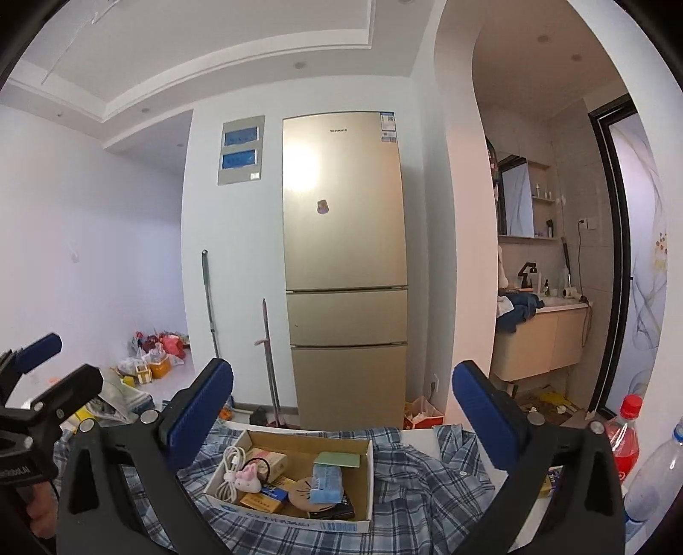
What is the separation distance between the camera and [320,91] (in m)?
1.499

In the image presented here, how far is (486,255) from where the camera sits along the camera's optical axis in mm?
1131

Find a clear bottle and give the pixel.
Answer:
[658,478]

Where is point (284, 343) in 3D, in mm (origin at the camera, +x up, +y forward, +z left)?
(-385, 1672, 369)

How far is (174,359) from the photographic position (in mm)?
2435

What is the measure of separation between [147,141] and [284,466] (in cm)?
299.7

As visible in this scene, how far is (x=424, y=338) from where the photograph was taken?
1647 millimetres

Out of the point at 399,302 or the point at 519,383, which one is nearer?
the point at 399,302

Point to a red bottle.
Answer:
(623, 436)

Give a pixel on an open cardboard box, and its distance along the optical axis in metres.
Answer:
[370,483], 0.301 metres

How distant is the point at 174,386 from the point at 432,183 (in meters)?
2.665

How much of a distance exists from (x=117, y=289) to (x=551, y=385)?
4.352m

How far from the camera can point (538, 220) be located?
1494 mm

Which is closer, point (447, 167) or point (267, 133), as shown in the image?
point (447, 167)

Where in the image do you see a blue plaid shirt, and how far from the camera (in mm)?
(427, 483), 294 mm

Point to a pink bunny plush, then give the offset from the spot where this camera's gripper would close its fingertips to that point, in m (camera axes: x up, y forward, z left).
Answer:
(248,476), offset (-0.245, 0.163, 0.137)

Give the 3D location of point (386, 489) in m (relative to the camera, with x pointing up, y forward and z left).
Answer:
(-0.327, 0.322, -0.073)

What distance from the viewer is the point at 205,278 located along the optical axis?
163.8 centimetres

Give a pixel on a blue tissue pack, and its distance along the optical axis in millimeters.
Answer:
(327,483), 281 millimeters

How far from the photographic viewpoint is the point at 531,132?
4.620 ft

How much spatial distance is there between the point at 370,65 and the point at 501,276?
1627 mm

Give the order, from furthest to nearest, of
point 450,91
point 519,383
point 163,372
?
point 163,372 → point 519,383 → point 450,91

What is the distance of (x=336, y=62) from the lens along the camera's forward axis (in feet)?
4.344
